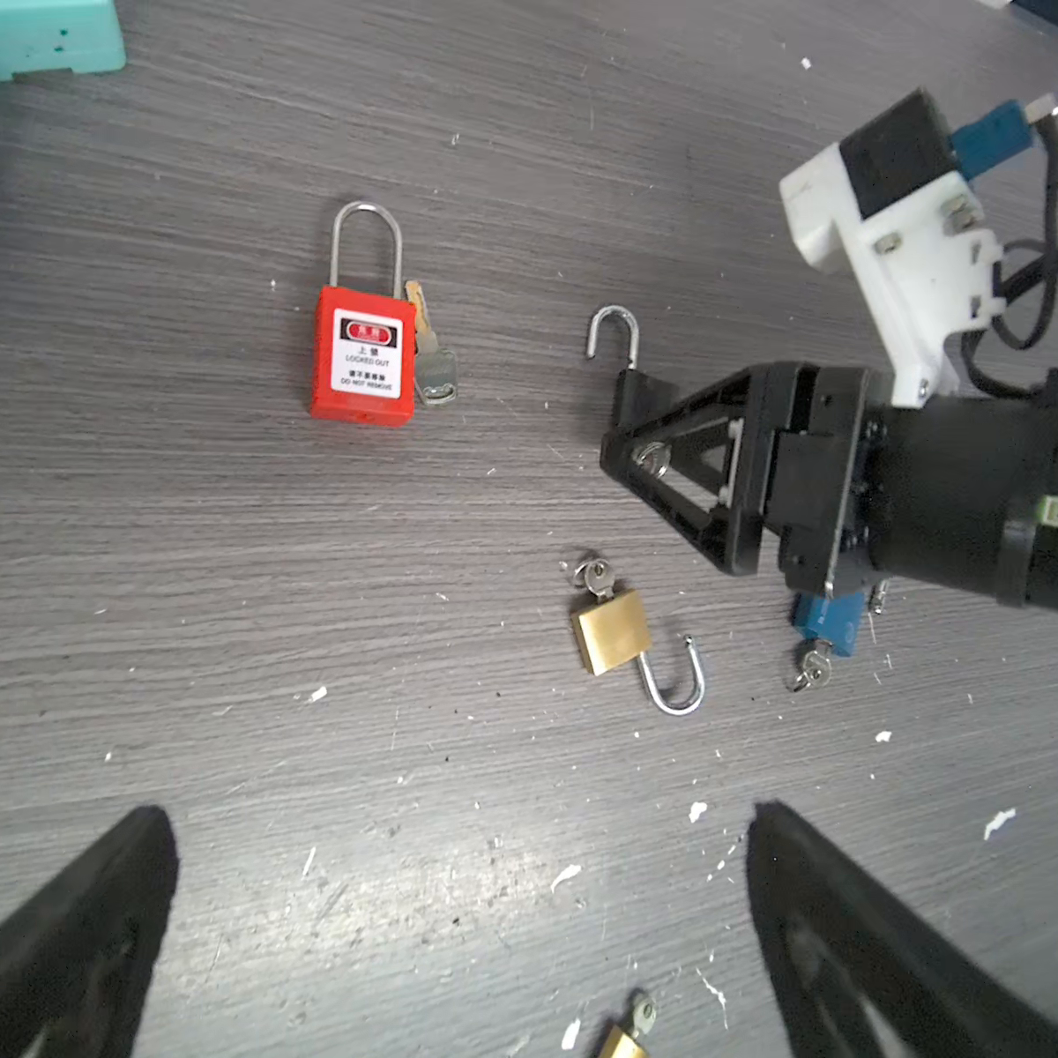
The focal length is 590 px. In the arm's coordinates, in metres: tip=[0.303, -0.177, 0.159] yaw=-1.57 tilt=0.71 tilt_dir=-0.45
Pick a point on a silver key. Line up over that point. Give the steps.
Silver key: pixel (435, 371)
Where the gripper would land: (313, 708)
Gap right in the image ≈ 0.046 m
Gap up in the image ≈ 0.133 m
Image right, in the arm's axes = (cos(yaw), sin(yaw)) = (cos(-1.57), sin(-1.57)) = (0.001, -1.000)
Image up, in the arm's axes = (-sin(yaw), cos(yaw)) = (1.000, 0.001)
Move = gap right × image right + gap up × image up = 0.046 × (0.001, -1.000) + 0.133 × (1.000, 0.001) = (0.133, -0.046) m
New position = tip + move = (0.303, -0.177) + (0.133, -0.046) = (0.436, -0.223) m
Distance to move = √(0.133² + (-0.046)²) = 0.141 m
Lined up already (within 0.02 m)? 0.141 ≥ 0.02, so no
